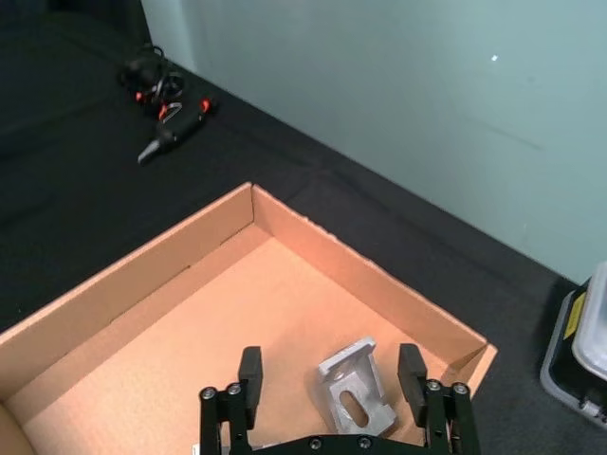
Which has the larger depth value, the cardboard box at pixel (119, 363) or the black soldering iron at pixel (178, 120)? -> The black soldering iron is deeper.
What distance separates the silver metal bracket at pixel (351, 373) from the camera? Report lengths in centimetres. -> The silver metal bracket at pixel (351, 373) sits about 22.3 centimetres away.
